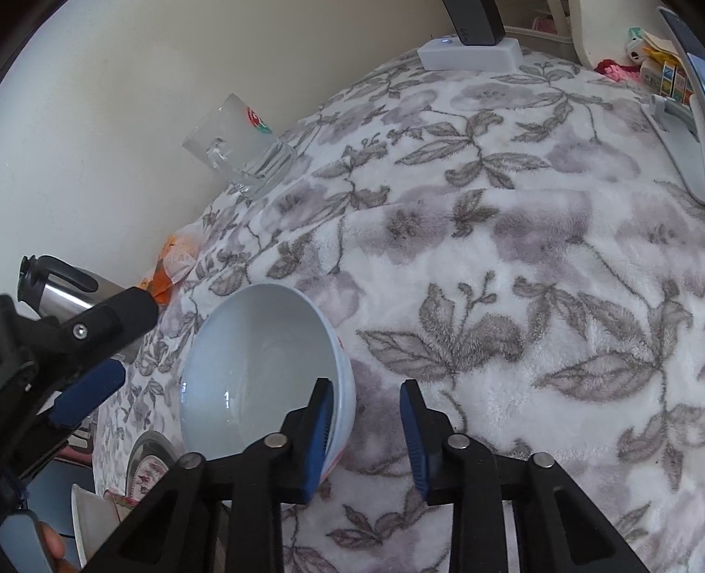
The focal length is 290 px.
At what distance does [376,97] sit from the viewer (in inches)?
11.36

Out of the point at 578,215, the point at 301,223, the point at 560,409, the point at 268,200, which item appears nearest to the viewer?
the point at 560,409

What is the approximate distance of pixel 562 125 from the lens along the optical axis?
14.4cm

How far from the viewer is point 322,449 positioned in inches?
3.15

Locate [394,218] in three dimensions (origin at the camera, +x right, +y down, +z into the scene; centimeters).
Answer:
(2.7, -4.4, 18.1)

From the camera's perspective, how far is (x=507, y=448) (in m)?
0.10

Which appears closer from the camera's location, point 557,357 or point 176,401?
point 557,357

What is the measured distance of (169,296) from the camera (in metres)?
0.35

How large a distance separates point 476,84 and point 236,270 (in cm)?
30.1

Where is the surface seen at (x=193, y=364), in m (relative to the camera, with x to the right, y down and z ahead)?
(-0.100, 0.046, 0.155)

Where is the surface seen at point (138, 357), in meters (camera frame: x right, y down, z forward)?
(-0.360, 0.110, 0.372)

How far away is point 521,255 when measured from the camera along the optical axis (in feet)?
0.42

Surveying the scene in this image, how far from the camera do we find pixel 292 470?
6.5 centimetres

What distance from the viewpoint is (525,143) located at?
0.15 metres

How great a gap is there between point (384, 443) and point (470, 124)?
9.12 inches

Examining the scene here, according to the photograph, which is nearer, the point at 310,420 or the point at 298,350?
the point at 310,420

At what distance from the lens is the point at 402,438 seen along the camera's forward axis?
4.88 inches

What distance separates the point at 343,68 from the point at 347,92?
0.07m

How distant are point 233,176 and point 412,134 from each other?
197 millimetres

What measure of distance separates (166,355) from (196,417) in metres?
0.20

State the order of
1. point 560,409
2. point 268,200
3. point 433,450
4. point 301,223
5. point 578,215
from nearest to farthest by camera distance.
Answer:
point 433,450
point 560,409
point 578,215
point 301,223
point 268,200

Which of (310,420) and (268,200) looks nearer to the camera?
(310,420)

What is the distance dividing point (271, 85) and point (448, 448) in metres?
0.48
